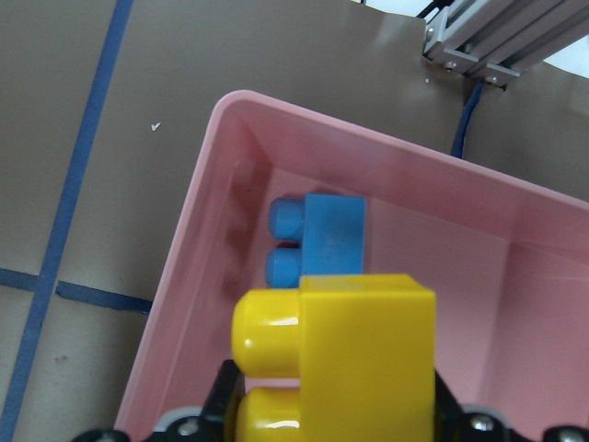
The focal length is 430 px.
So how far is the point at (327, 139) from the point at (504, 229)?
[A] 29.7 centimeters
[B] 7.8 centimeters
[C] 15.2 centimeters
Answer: C
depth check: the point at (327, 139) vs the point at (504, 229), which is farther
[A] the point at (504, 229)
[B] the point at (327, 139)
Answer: A
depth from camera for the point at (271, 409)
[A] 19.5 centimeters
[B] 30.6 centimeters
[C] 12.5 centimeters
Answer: C
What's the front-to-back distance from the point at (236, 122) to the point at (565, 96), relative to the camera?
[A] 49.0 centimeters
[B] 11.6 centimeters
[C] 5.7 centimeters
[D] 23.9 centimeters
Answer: B
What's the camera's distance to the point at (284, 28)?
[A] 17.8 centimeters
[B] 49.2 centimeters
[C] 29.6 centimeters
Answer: C
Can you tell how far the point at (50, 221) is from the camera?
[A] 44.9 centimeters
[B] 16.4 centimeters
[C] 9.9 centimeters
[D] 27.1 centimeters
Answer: D
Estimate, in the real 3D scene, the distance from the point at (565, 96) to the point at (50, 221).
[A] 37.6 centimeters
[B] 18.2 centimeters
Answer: A
